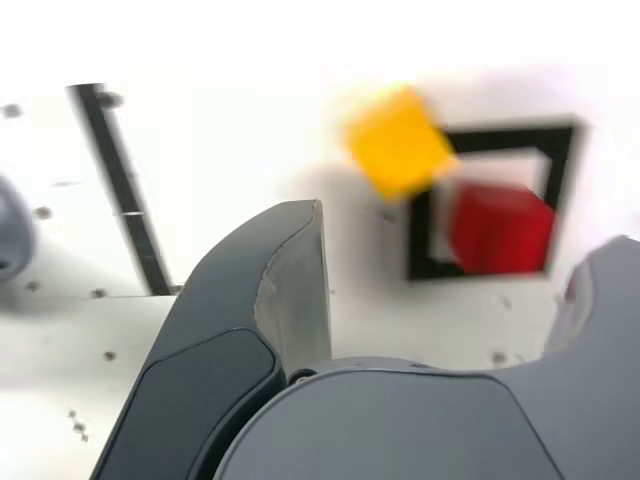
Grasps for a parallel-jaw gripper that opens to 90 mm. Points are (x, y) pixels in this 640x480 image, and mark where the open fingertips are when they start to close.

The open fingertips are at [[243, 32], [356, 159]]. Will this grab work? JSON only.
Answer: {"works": false, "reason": "finger_hits_object"}

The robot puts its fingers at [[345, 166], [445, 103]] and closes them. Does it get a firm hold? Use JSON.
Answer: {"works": true}

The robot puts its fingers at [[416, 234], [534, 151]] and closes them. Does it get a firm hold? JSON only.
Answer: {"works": false, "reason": "slips"}

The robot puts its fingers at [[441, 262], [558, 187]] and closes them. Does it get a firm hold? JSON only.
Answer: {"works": true}

